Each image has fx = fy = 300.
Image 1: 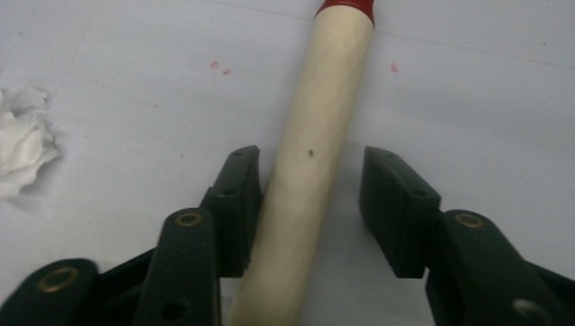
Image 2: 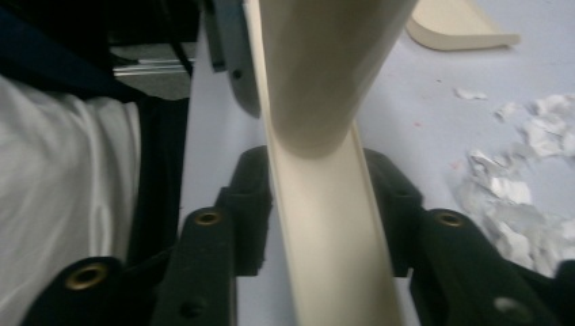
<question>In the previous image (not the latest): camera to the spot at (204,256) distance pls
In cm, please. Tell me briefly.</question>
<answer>Looks like 5.6cm.</answer>
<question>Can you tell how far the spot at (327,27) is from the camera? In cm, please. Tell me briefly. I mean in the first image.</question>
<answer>Approximately 9.7cm.</answer>
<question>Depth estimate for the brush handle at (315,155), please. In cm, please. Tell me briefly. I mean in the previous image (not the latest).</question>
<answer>It's about 10.3cm away.</answer>
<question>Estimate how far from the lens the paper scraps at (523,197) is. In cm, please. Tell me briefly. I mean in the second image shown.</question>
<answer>The paper scraps at (523,197) sits about 20.0cm away.</answer>
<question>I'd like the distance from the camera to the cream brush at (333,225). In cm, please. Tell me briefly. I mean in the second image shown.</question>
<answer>8.2cm or so.</answer>
